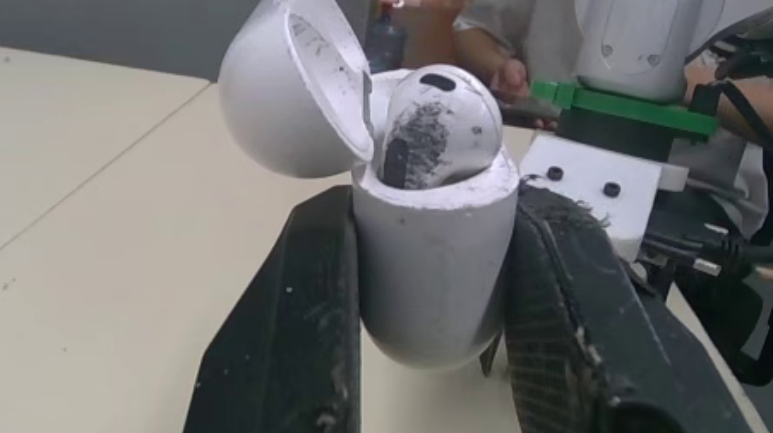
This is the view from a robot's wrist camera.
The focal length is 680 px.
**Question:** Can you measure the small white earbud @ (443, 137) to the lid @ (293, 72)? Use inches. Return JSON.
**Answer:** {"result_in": 0.7}

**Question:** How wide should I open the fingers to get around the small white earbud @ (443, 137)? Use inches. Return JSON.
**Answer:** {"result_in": 0.5}

